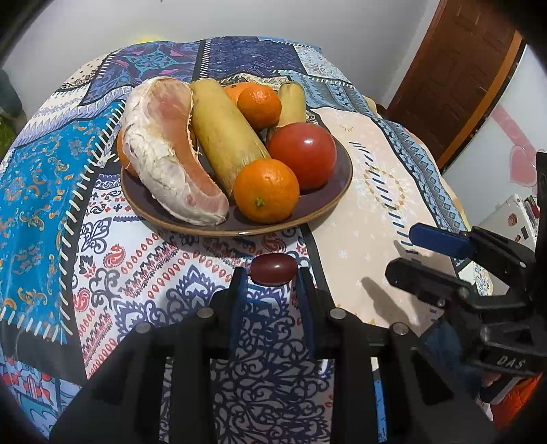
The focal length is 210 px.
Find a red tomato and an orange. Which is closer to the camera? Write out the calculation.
Red tomato: pixel (303, 145), depth ≈ 12.4 cm
Orange: pixel (266, 191), depth ≈ 9.7 cm
Comparison: 9.7 < 12.4
Closer: orange
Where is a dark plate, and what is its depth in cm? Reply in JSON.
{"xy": [314, 204], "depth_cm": 12.7}
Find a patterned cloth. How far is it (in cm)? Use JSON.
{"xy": [105, 275], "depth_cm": 9.5}
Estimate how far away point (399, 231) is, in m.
0.169
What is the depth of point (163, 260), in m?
0.114
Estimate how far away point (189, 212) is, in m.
0.097
